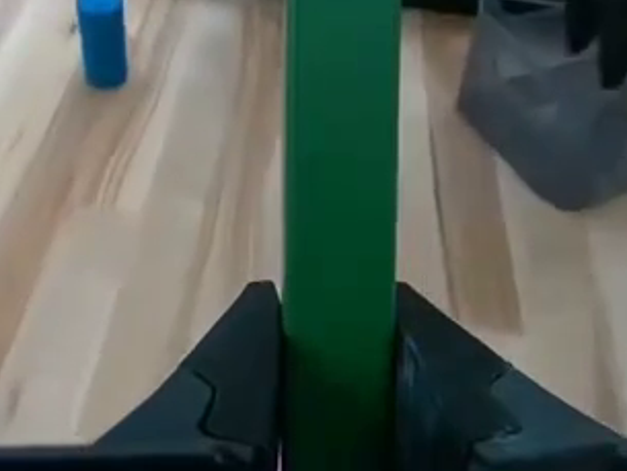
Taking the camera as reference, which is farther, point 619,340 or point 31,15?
point 31,15

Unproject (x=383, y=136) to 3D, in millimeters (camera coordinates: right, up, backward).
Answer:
(9, 12, -84)

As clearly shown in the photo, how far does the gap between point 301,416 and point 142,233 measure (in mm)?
308

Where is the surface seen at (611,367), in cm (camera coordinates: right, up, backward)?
(15.8, -7.0, -37.1)

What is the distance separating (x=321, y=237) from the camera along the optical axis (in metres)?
0.085

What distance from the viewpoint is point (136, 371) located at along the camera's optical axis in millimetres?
326

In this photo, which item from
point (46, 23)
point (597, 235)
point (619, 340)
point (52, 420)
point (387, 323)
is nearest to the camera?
point (387, 323)

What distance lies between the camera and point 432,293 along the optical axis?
38.3 centimetres

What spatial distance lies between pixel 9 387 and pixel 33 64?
0.812 ft

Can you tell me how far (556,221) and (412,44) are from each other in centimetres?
18.9

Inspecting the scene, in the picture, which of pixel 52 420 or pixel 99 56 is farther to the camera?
pixel 99 56

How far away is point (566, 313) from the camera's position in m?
0.388

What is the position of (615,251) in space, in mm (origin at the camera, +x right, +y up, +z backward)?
(184, -10, -423)

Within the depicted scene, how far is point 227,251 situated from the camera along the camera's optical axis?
0.379 m

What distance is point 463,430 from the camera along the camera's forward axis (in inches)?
2.56

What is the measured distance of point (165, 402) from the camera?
0.218 ft

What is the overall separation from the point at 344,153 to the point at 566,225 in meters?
0.379

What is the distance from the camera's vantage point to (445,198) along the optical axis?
0.431m

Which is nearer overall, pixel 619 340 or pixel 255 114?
pixel 619 340

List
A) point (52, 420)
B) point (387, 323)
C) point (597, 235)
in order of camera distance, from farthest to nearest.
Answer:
1. point (597, 235)
2. point (52, 420)
3. point (387, 323)

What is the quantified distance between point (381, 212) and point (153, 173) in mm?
342

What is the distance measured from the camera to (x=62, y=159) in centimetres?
40.4
